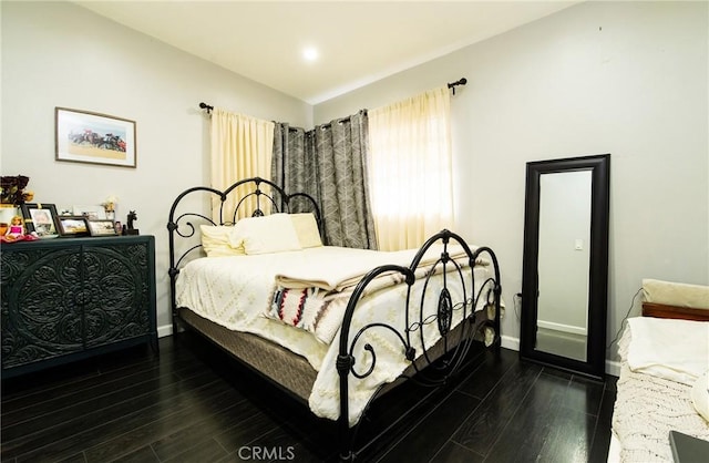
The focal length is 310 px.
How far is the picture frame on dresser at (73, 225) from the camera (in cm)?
214.4
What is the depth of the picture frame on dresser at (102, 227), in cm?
224.4
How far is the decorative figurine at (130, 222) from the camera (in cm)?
243.6
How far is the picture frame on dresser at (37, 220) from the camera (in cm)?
204.1
